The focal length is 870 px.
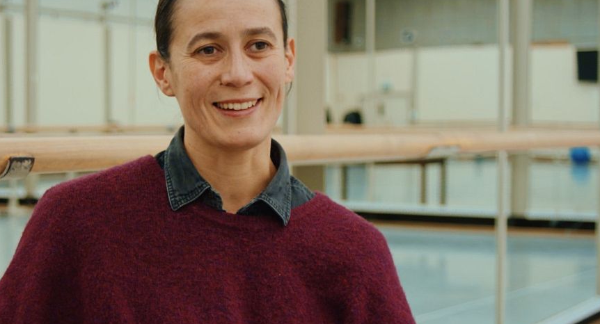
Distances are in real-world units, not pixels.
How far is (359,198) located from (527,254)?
10.1 ft

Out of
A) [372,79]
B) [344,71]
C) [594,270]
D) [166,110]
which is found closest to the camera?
[166,110]

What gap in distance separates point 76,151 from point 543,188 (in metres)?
10.7

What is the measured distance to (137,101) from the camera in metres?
7.75

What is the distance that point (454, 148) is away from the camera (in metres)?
2.77

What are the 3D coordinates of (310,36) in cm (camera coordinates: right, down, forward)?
(3, -35, 244)

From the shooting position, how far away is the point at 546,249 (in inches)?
276

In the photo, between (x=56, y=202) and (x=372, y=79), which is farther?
(x=372, y=79)

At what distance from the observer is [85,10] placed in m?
6.08

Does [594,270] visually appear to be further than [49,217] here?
Yes

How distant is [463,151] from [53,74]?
4151 mm

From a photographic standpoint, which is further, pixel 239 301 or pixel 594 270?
pixel 594 270

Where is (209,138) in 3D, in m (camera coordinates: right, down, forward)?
(-0.13, -0.03, 1.27)

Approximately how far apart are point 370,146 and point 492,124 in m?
9.74

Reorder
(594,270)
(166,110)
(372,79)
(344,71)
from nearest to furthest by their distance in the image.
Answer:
(166,110)
(594,270)
(372,79)
(344,71)

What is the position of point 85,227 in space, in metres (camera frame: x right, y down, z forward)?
(-0.29, 0.09, 1.17)

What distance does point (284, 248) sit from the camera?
127cm

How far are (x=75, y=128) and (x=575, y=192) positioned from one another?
7266mm

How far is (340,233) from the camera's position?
4.33 ft

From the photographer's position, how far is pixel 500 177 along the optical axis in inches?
137

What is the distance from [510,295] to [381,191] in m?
5.53

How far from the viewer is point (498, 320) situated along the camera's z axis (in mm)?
3388

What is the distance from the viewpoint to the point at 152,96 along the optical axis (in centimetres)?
418
